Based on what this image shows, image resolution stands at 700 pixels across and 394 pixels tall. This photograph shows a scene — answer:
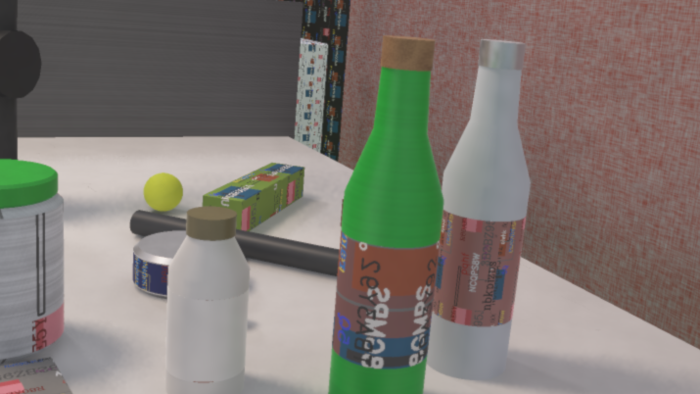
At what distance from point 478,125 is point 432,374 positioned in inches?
6.93

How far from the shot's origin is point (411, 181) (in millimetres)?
444

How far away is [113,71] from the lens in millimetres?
1242

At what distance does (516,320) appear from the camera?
65.8cm

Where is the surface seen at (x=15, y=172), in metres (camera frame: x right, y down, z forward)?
(-0.219, -0.016, 0.526)

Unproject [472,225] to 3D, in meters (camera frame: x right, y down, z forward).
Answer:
(0.081, 0.019, 0.521)

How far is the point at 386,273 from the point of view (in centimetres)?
45.1

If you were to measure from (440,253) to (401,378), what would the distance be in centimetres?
10.6

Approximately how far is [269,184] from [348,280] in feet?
1.422

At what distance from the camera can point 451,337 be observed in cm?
54.3

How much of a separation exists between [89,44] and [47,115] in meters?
0.125

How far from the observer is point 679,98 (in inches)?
30.16

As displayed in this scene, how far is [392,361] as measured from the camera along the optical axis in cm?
46.5

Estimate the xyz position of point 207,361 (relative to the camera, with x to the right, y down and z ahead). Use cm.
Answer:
(-8.6, 9.9, 48.3)

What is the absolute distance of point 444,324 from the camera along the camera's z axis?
0.545 metres

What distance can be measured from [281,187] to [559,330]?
1.282 feet

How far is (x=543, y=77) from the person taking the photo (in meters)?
0.947
